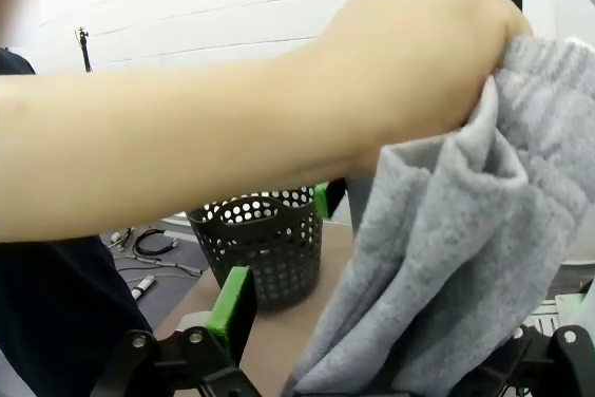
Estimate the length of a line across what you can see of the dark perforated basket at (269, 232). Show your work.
Actual span ≈ 19.2 cm
Edges: (209, 264), (320, 237)
Apparent span = √((320 − 209)² + (264 − 237)²) = 114 px
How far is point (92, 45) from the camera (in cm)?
217.8
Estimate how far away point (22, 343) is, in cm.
39.8
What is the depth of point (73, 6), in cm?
211.7
